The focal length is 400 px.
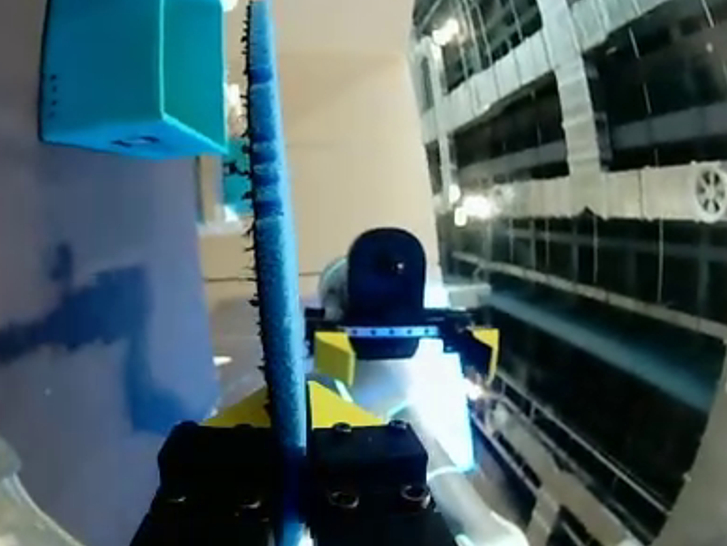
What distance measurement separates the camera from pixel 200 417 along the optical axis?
0.840 metres

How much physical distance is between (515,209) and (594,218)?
1538 mm

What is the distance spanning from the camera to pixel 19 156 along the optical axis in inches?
9.67

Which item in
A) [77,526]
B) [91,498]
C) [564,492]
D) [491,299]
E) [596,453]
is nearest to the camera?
[77,526]

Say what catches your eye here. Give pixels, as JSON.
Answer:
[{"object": "insole", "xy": [267, 244]}]

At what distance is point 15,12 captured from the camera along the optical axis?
194 mm

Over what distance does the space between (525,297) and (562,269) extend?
3.222 feet

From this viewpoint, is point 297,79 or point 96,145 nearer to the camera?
point 96,145

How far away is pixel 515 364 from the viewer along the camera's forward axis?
21.307 feet

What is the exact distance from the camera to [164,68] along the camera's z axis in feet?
1.942

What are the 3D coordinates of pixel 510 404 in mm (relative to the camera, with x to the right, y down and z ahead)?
(2682, 2367, 6551)

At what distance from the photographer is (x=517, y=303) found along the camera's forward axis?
6.206 m

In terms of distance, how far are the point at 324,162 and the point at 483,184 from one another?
16.173 ft

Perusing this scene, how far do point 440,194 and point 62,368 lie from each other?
7576 millimetres

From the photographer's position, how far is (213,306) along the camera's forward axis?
2.274 metres

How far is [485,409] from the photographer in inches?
277.71

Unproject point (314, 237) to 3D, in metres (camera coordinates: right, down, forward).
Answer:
(-0.298, -0.218, 2.417)
